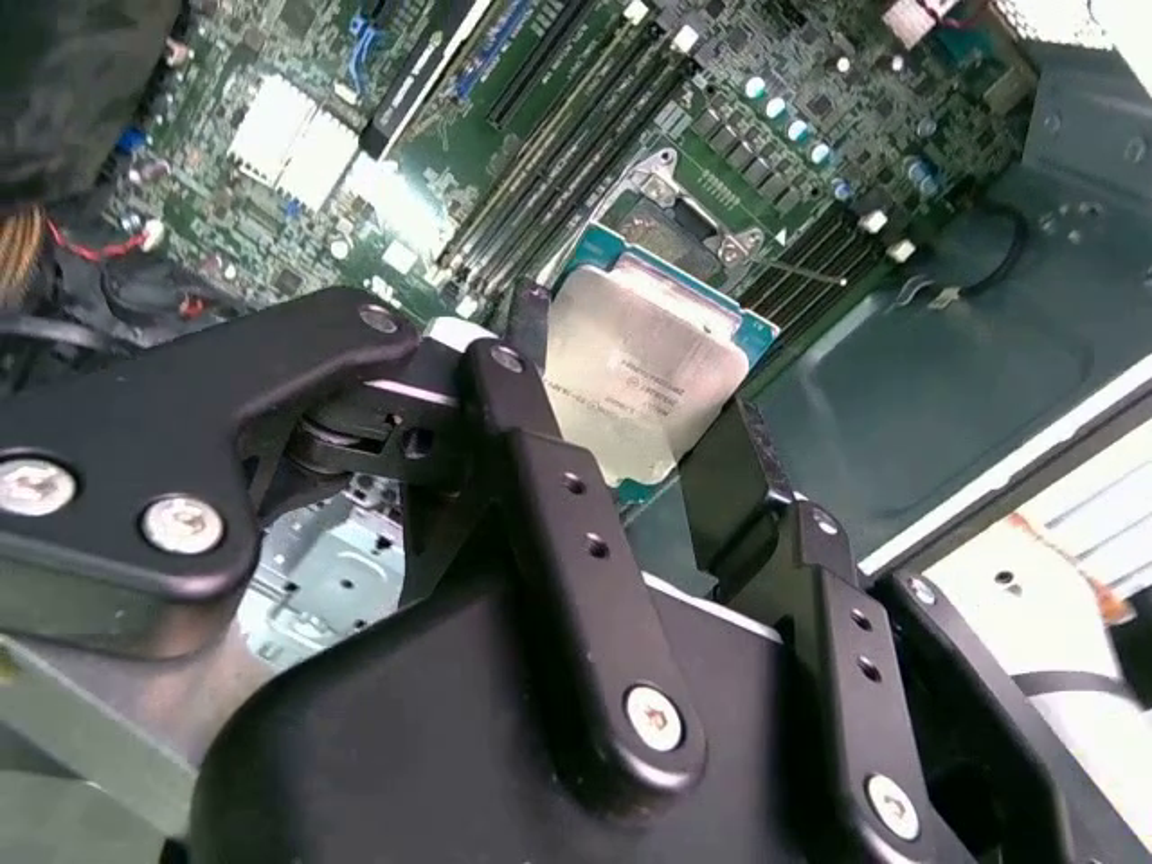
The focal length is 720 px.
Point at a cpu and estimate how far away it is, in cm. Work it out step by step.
Position in the image: (643, 377)
Endpoints: (547, 317), (715, 418)
Apparent size = √((715 - 547)² + (418 - 317)²) = 196 px
True size ≈ 4.3 cm
Distance = focal length · true size / apparent size = 720 · 4.3 / 196 = 15.8 cm
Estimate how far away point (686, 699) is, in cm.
6.8
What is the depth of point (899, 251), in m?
0.317
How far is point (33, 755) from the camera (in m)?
0.064
